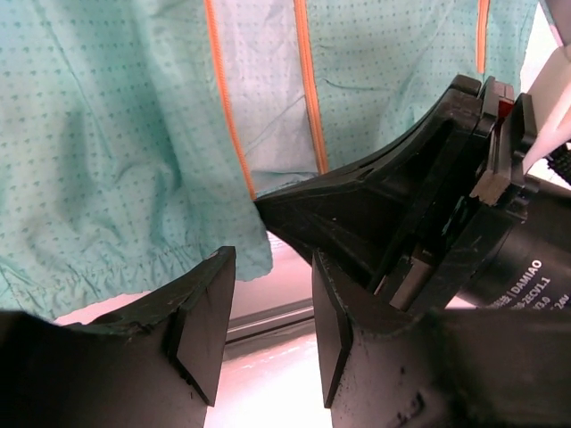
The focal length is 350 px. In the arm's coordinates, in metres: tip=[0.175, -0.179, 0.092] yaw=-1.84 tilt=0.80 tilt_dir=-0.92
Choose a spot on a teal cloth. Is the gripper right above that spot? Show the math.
Teal cloth: at (123, 189)
Spot straight below the gripper: (222, 224)
Gap right in the image: about -0.048 m
Gap up in the image: about 0.022 m
Image right, in the arm's axes = (cos(yaw), sin(yaw)) = (cos(-1.84), sin(-1.84)) = (-0.266, -0.964)
Image up, in the arm's axes = (-sin(yaw), cos(yaw)) = (0.964, -0.266)
Move = gap right * image right + gap up * image up = -0.048 * (-0.266, -0.964) + 0.022 * (0.964, -0.266) = (0.034, 0.040) m
Target = tip + move = (0.175, -0.179) + (0.034, 0.040) = (0.209, -0.139) m
Length of the move = sqrt(0.034^2 + 0.040^2) = 0.052 m
Lined up (within 0.02 m)? 0.052 >= 0.02, so no
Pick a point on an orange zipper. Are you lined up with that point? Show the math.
Orange zipper: at (211, 17)
Spot straight below the gripper: (222, 224)
Gap right in the image: about 0.005 m (as if seen from straight overhead; perspective puts the point's pixel left of the landing spot)
Gap up in the image: about 0.108 m
Image right, in the arm's axes = (cos(yaw), sin(yaw)) = (cos(-1.84), sin(-1.84)) = (-0.266, -0.964)
Image up, in the arm's axes = (-sin(yaw), cos(yaw)) = (0.964, -0.266)
Move = gap right * image right + gap up * image up = 0.005 * (-0.266, -0.964) + 0.108 * (0.964, -0.266) = (0.103, -0.034) m
Target = tip + move = (0.175, -0.179) + (0.103, -0.034) = (0.278, -0.213) m
Length of the move = sqrt(0.103^2 + (-0.034)^2) = 0.108 m
Lined up (within 0.02 m)? 0.108 >= 0.02, so no
